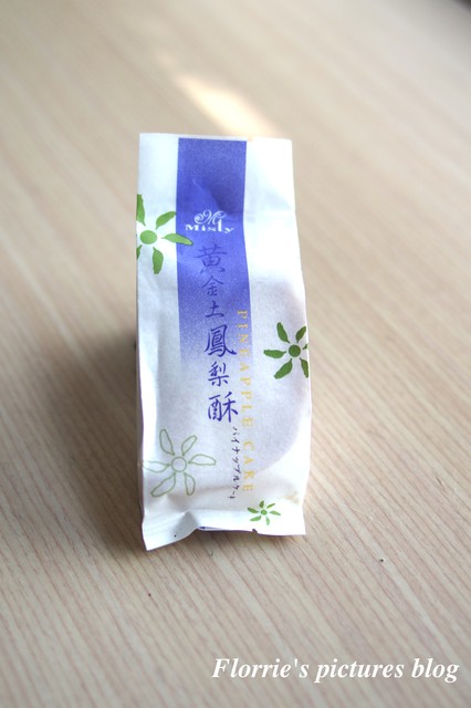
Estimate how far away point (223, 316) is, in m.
0.290
